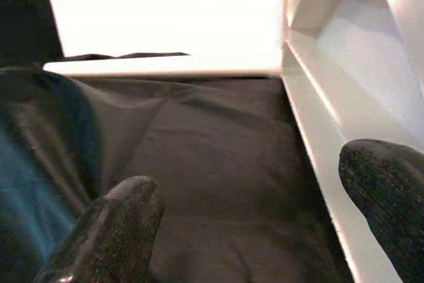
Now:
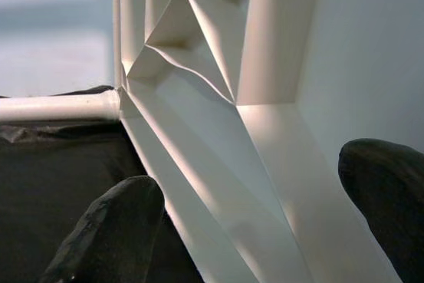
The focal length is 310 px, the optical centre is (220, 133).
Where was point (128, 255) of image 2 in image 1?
on the gripper
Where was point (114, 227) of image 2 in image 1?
on the gripper
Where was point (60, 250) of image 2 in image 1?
on the gripper
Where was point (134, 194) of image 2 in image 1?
on the gripper
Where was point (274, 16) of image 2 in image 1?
out of view
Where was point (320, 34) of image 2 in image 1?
out of view
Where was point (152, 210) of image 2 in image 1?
on the gripper
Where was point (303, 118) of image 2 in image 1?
out of view
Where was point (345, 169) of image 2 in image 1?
on the gripper
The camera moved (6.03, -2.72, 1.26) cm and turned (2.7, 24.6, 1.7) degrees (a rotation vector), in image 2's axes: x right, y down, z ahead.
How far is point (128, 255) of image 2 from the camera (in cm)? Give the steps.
Same point in image 1: it moves with the camera, so can't triangulate
Depth by eye: about 7.5 cm
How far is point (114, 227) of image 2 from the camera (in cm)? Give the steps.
Same point in image 1: it moves with the camera, so can't triangulate
Depth by eye: about 7.0 cm
